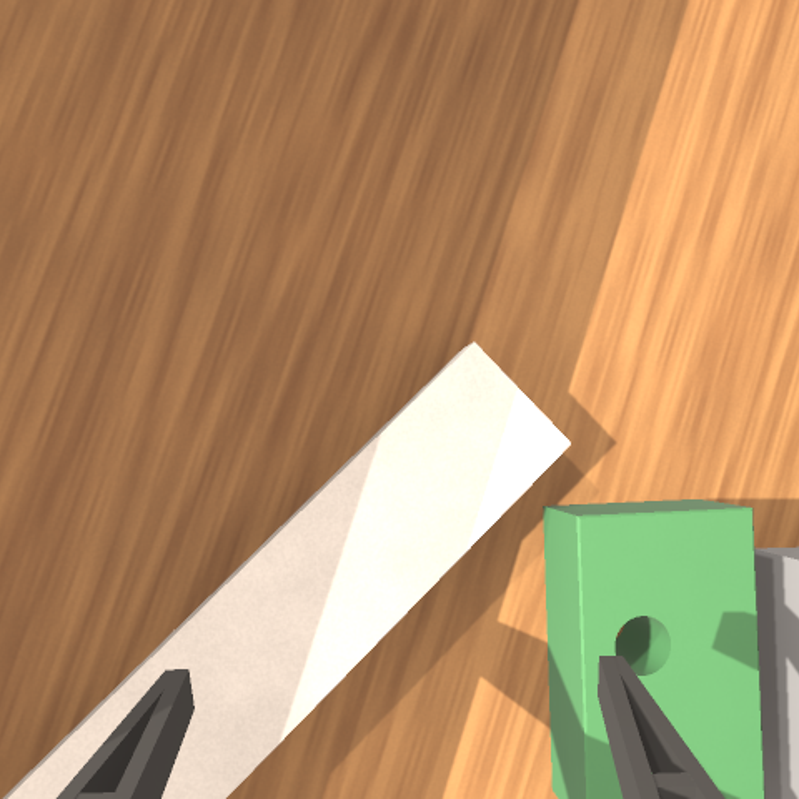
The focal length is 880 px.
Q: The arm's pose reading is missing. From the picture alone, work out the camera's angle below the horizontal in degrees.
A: 84 degrees.
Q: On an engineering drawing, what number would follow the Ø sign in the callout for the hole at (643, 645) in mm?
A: 13 millimetres.
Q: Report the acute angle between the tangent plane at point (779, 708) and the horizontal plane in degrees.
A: 90 degrees.
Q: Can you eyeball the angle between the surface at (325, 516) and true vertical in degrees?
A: 90 degrees.
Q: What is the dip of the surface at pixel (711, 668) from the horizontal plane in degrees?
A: 0 degrees.
